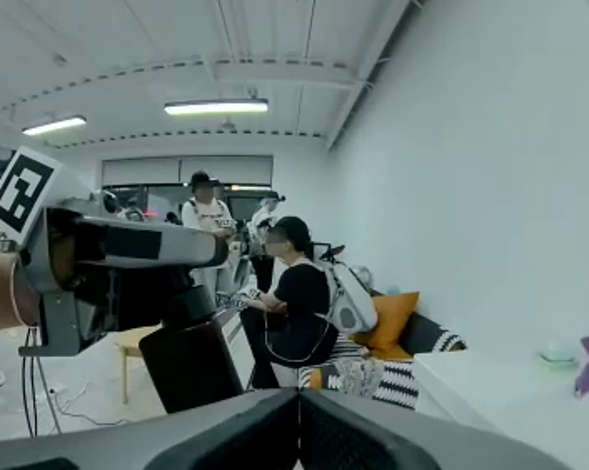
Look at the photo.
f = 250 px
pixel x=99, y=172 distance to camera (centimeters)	417.9
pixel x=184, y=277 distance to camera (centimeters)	19.7
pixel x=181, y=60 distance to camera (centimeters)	230.8
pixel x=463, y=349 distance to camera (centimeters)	91.8
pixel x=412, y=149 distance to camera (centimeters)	155.0
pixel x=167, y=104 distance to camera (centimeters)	255.2
